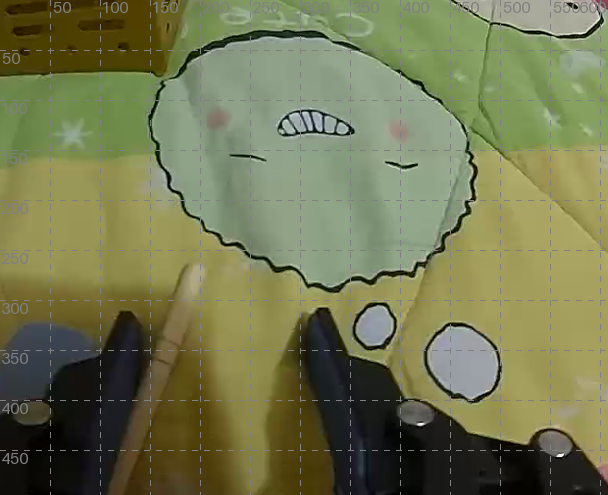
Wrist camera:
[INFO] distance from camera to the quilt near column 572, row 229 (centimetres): 15.1
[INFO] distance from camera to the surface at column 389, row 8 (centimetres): 21.2
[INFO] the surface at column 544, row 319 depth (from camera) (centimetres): 13.3
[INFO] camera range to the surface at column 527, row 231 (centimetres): 14.9
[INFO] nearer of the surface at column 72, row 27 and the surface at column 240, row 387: surface at column 240, row 387
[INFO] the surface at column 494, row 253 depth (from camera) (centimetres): 14.4
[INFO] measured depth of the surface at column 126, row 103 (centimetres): 16.2
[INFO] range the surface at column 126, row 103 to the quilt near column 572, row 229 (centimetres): 16.5
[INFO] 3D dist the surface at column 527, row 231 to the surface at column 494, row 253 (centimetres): 1.7
